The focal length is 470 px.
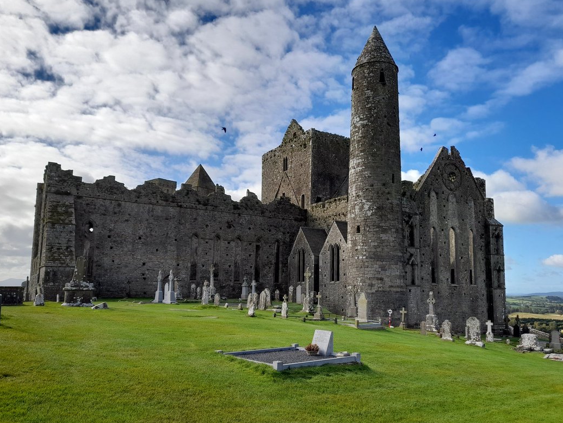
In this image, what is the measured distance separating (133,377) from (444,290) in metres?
28.3

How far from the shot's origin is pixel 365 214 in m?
28.3

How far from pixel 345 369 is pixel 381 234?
16659 millimetres

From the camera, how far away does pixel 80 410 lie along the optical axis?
790 cm

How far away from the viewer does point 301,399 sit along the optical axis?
958 cm

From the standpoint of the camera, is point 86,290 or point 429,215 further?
point 429,215

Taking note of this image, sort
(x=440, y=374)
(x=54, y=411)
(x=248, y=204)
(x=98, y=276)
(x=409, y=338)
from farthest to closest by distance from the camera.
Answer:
(x=248, y=204), (x=98, y=276), (x=409, y=338), (x=440, y=374), (x=54, y=411)

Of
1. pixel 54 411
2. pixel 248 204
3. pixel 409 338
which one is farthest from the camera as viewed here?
pixel 248 204

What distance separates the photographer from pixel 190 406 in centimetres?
850

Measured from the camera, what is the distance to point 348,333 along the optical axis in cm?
1901

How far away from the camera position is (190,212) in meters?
36.4

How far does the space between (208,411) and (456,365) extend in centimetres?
892

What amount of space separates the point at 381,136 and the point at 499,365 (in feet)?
54.4

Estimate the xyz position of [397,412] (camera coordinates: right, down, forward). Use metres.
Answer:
(2.39, 4.14, 9.54)

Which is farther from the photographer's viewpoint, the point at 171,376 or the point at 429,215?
the point at 429,215

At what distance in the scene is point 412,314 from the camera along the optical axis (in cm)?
2776

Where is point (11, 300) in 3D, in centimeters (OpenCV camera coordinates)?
(-1178, 387, 2068)

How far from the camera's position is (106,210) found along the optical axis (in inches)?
1311

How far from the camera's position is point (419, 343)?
61.3 ft

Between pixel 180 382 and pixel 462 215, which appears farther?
pixel 462 215

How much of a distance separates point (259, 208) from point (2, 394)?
31.7 m

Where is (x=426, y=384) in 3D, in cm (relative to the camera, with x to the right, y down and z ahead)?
(362, 431, 1160)

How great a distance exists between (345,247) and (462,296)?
10.5 meters
